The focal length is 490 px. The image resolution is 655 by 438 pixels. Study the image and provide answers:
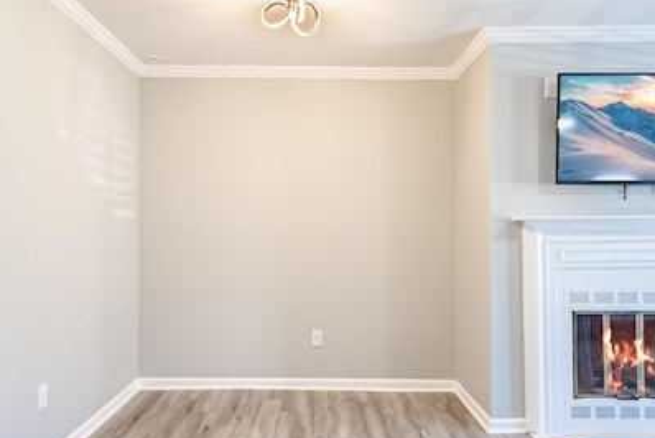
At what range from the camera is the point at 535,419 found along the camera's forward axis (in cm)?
297

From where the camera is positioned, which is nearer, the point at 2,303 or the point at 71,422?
the point at 2,303

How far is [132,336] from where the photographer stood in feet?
12.1

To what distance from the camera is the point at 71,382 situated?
274 cm

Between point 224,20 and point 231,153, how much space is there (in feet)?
3.72

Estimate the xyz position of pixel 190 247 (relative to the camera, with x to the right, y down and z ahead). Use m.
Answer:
(-1.09, 0.23, 3.84)

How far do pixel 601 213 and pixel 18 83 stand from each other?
3333mm

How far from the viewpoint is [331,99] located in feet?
12.8

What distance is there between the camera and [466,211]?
141 inches

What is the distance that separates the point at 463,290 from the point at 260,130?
6.53 feet

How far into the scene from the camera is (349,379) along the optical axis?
12.6ft

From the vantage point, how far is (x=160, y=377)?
3790mm

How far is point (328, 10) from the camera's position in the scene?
9.38 feet

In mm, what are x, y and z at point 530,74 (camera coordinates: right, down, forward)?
(1287, -911, 3170)

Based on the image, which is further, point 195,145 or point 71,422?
point 195,145

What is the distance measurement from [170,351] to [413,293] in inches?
77.9

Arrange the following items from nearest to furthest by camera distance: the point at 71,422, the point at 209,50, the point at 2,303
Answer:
the point at 2,303
the point at 71,422
the point at 209,50

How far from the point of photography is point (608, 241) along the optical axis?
3.03 m

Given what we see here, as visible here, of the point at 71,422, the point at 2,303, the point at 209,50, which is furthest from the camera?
the point at 209,50

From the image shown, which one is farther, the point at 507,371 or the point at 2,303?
the point at 507,371

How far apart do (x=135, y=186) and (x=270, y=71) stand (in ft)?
4.53

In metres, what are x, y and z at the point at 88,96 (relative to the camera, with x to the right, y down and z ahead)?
(-1.48, -0.75, 2.99)

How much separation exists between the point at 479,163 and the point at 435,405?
1748 millimetres
